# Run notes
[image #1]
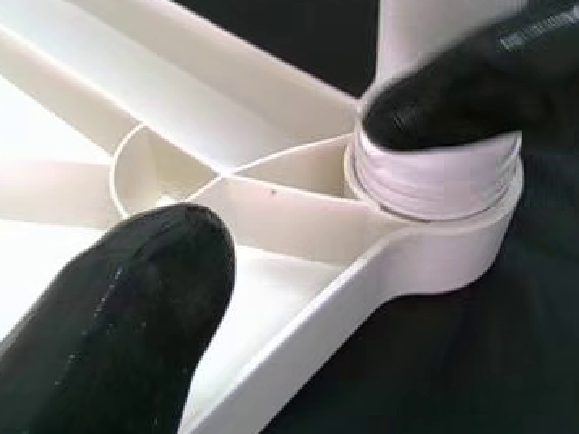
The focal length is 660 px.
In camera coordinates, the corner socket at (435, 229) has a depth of 18cm.
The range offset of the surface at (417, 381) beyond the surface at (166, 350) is 11cm.
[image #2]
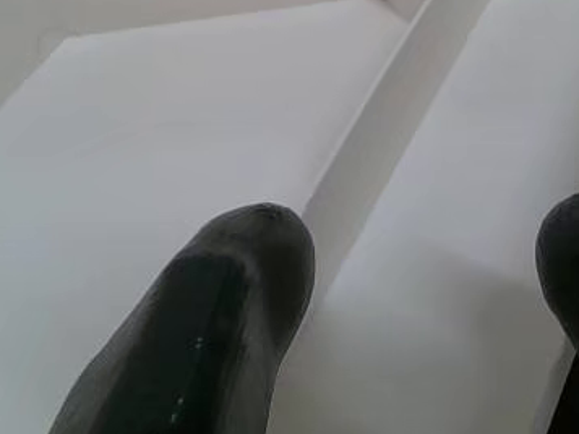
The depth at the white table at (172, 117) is 18cm.
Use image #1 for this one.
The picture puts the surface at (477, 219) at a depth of 18cm.
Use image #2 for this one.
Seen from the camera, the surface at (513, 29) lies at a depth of 17cm.
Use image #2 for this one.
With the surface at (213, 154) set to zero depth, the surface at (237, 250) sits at -9cm.
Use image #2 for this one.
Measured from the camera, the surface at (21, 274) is 16cm away.
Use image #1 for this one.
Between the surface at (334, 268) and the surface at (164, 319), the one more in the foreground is the surface at (164, 319).
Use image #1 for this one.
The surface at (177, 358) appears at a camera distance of 8cm.
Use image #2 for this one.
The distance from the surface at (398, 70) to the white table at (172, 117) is 6cm.
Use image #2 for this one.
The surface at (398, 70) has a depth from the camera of 15cm.
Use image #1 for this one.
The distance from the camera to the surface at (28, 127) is 25cm.
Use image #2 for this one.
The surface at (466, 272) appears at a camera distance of 13cm.
